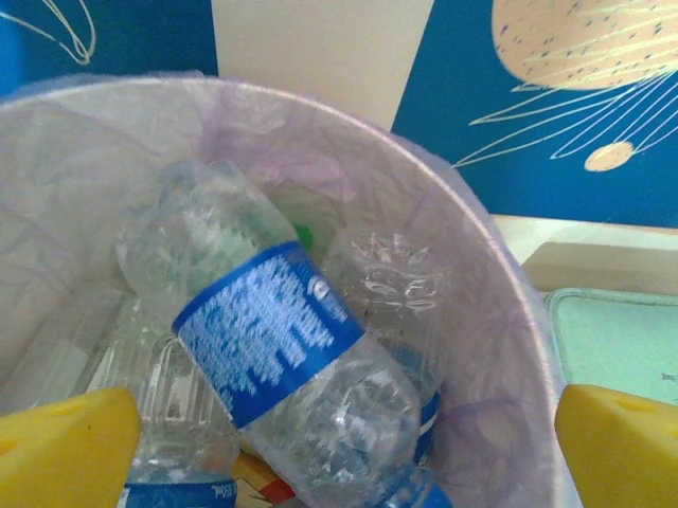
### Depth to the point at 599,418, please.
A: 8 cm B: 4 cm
A

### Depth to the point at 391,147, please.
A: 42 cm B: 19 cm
B

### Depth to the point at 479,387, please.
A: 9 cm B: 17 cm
B

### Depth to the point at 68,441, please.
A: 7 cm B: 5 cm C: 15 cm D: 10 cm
A

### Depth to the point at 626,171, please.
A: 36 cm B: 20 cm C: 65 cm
A

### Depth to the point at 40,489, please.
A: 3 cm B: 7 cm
B

